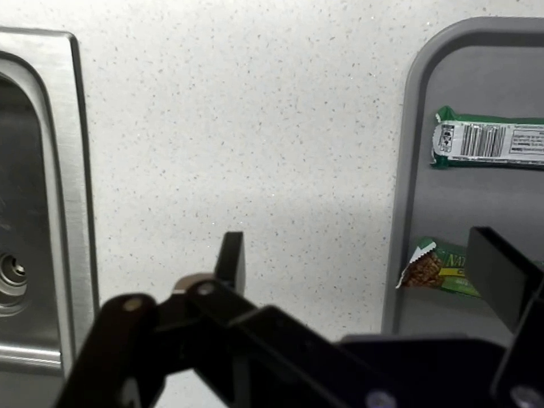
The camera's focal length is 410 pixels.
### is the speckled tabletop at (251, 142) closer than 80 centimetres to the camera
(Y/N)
Y.

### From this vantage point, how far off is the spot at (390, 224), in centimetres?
39.1 centimetres or so.

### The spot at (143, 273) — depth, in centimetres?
Looks like 43.1 centimetres.

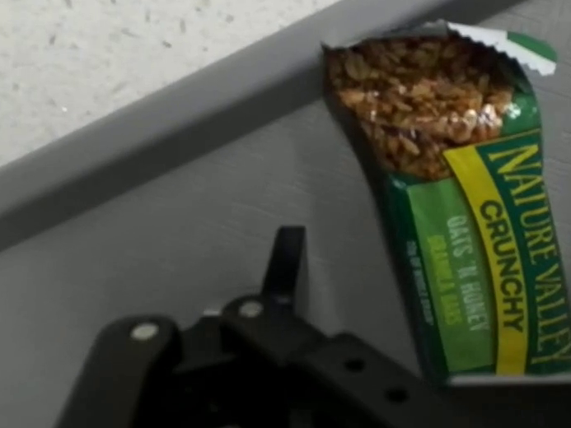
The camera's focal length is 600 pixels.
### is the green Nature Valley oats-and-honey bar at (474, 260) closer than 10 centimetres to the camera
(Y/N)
N.

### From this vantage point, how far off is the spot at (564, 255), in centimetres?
17.0 centimetres or so.

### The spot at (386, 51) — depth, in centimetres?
Looks like 14.4 centimetres.

